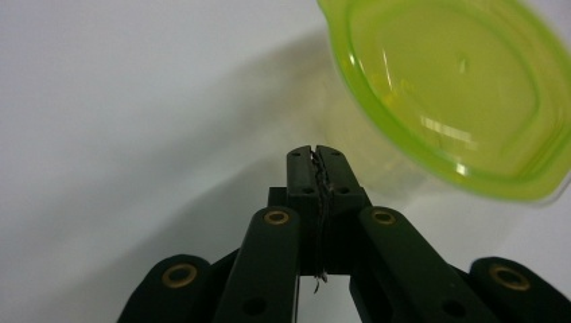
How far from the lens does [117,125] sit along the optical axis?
133 millimetres

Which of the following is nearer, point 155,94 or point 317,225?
point 317,225

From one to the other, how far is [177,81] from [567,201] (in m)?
0.23

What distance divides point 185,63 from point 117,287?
0.11 m

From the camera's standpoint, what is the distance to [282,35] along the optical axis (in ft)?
0.56

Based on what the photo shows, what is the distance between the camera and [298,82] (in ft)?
0.53

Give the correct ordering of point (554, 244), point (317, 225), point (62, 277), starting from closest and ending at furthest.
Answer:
point (317, 225) < point (62, 277) < point (554, 244)

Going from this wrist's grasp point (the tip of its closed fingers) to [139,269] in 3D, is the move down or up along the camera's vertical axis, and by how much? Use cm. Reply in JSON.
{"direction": "down", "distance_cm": 3.5}

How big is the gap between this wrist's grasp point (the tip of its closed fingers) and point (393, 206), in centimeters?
5.5

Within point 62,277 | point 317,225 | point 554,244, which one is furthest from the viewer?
point 554,244

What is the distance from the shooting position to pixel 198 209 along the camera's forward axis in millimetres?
128

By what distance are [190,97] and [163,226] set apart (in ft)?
0.21

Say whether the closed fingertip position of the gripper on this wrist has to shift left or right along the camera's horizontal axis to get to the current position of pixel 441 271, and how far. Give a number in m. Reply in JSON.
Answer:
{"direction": "right", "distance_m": 0.020}

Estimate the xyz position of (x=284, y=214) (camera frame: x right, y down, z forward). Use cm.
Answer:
(0.0, 1.3, 7.2)

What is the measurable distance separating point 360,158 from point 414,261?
0.09 m

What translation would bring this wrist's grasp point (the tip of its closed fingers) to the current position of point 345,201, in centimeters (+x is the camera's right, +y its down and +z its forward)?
(0.6, 0.3, -3.7)

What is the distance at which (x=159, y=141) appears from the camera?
0.442 ft

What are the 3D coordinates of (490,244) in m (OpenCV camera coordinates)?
(0.106, 0.043, 0.150)

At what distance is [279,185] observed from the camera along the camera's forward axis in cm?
14.0

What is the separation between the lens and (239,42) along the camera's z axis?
16.3 centimetres

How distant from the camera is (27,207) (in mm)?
115

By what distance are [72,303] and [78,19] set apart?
134 millimetres

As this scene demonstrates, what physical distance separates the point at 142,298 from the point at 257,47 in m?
0.14

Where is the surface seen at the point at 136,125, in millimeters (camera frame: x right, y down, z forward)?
(-69, -17, 135)

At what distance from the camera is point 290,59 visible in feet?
0.54

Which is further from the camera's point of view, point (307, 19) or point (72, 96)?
point (307, 19)

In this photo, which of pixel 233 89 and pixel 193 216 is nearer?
pixel 193 216
